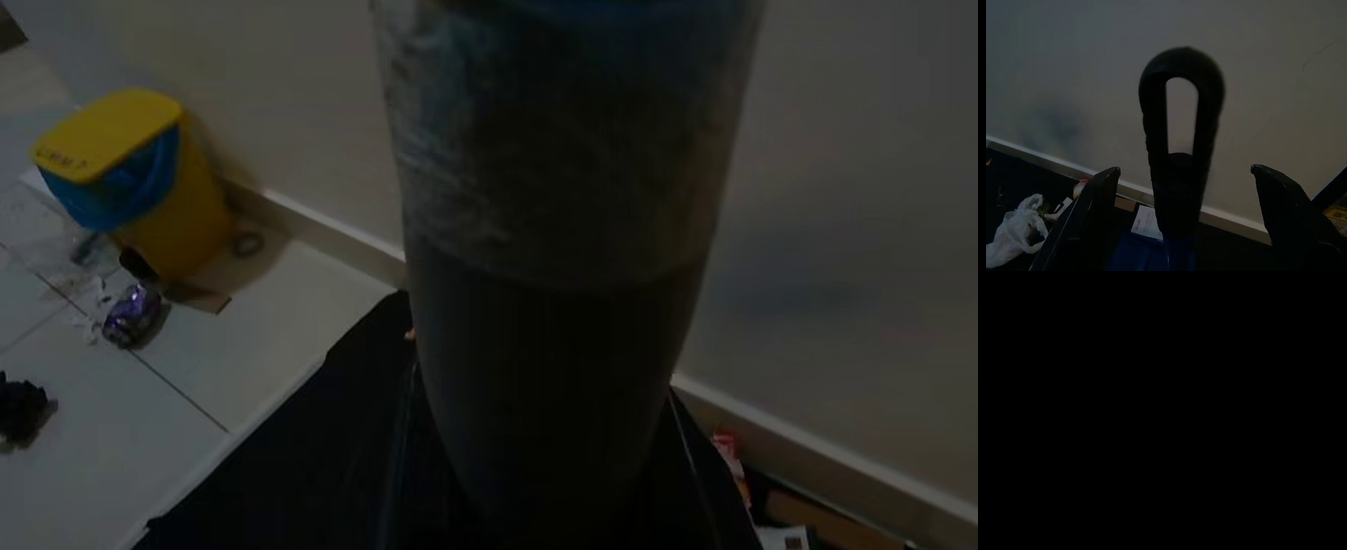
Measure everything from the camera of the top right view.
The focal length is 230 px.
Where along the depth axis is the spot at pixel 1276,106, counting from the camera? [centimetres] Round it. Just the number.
38
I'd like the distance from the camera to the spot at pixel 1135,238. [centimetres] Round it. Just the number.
71
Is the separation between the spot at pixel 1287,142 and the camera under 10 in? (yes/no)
No.
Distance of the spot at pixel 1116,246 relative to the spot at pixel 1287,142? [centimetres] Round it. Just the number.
57
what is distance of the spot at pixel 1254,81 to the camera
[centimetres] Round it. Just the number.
37
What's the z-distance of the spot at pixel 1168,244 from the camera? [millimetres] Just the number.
106
